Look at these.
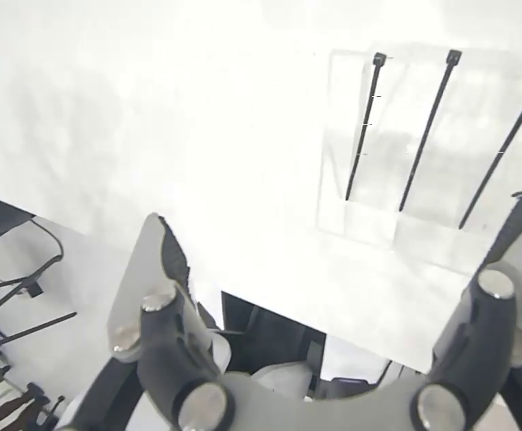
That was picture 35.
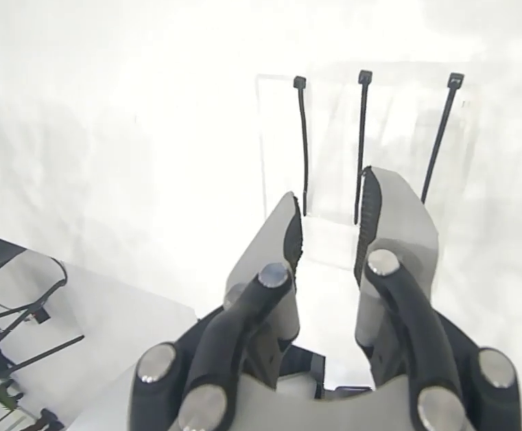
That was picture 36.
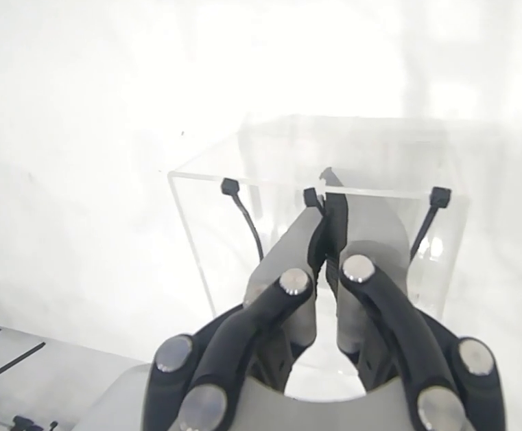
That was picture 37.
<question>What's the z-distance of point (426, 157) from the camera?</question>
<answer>4.2 inches</answer>
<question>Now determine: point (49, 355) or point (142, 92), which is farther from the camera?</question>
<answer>point (49, 355)</answer>
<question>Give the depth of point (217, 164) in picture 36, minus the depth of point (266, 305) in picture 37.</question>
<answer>5.8 inches</answer>
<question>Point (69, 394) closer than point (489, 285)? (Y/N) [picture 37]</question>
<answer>N</answer>
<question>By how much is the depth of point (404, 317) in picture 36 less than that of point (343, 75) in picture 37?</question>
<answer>1.4 inches</answer>
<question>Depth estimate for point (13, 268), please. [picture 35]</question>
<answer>121.1 inches</answer>
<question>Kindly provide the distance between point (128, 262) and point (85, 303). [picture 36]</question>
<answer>97.3 inches</answer>
